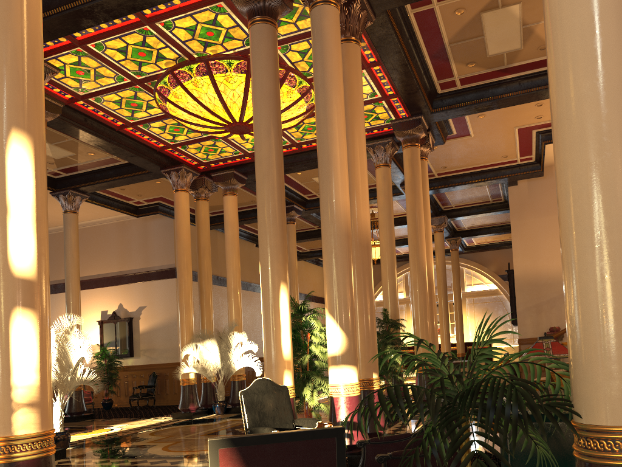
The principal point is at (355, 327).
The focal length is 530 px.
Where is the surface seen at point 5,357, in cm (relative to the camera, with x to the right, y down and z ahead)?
(-197, 17, 299)

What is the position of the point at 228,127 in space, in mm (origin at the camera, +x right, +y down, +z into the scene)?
(-2349, -3691, 9743)

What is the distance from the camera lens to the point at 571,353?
212 cm

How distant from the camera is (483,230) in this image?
886 inches

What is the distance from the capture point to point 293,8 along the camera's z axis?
679cm

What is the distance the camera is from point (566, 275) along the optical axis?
7.01 feet

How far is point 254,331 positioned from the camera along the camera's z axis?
2127 centimetres

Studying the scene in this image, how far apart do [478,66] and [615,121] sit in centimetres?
848

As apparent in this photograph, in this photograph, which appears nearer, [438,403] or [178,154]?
[438,403]

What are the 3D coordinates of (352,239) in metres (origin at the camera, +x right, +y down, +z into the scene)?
(-0.02, -1.13, 6.83)

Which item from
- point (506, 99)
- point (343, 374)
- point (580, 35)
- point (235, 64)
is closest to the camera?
point (580, 35)

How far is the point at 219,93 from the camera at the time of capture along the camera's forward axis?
352 inches

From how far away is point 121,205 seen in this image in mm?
15727

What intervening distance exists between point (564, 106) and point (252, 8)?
5.69m

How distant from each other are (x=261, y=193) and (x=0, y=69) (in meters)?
3.41

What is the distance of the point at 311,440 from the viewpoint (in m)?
2.50

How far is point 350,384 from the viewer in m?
5.95

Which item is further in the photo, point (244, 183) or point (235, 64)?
point (244, 183)

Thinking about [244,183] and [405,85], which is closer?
[405,85]

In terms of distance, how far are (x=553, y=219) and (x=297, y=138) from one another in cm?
797

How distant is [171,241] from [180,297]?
5.24m

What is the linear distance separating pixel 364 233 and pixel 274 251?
4.11 ft

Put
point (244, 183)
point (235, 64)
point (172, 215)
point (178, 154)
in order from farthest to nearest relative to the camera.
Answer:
1. point (172, 215)
2. point (244, 183)
3. point (178, 154)
4. point (235, 64)
